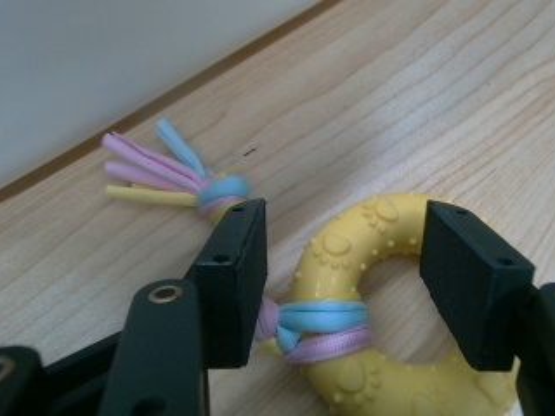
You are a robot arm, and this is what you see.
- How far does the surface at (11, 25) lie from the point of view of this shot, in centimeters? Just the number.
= 9.8
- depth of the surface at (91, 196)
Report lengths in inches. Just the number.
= 5.6
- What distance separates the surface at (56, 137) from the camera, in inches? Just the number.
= 5.2
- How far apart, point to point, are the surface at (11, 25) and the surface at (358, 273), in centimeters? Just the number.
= 10.9
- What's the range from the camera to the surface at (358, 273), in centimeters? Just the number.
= 10.5
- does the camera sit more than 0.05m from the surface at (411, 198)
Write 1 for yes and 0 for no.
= 1
